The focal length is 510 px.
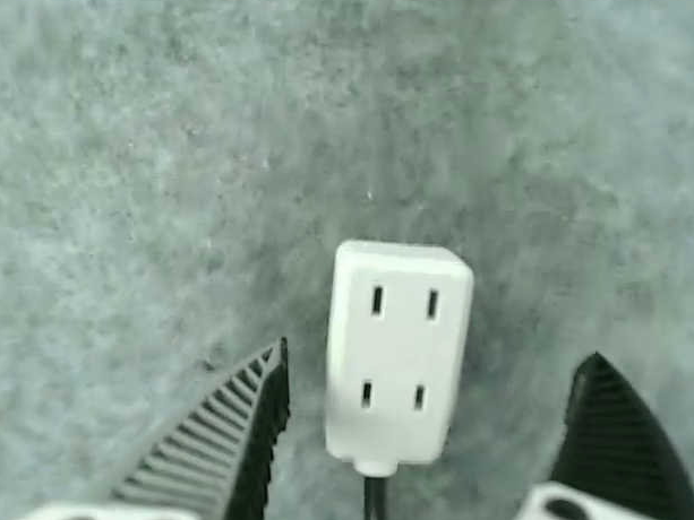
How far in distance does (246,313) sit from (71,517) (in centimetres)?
5.7

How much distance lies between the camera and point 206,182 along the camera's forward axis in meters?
0.12

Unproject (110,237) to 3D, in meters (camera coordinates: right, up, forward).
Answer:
(-0.054, 0.005, 0.115)

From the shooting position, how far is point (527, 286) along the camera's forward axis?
4.88 inches

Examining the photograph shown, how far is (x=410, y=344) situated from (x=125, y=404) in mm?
68

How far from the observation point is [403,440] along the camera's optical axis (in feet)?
0.35

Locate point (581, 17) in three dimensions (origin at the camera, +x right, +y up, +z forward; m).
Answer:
(0.053, 0.055, 0.118)

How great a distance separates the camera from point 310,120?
0.380ft

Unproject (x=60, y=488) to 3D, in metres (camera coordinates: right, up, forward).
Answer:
(-0.067, -0.054, 0.119)

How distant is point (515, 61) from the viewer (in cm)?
11.8

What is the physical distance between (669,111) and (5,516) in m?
0.18

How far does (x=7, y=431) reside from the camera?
0.384 feet

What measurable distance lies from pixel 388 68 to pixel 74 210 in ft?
0.25

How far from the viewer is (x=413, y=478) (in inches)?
4.96

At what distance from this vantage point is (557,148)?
12.1 cm

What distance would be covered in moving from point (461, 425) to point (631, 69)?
9.2 centimetres

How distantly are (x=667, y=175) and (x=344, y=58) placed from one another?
0.08 meters

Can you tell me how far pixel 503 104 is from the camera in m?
0.12
